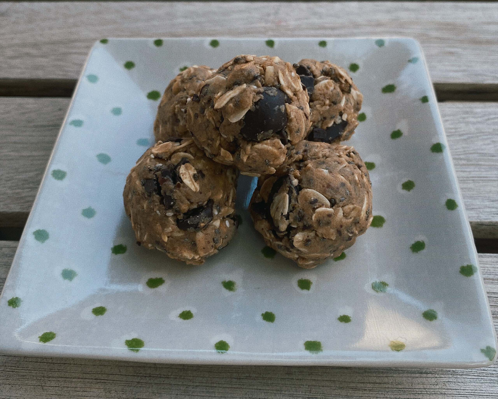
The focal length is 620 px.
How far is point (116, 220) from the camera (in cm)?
24.3
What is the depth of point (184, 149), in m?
0.216
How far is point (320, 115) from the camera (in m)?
0.230
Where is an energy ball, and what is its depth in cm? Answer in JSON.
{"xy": [181, 201], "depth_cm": 21.2}
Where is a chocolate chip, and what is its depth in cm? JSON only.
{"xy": [265, 116], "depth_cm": 19.4}
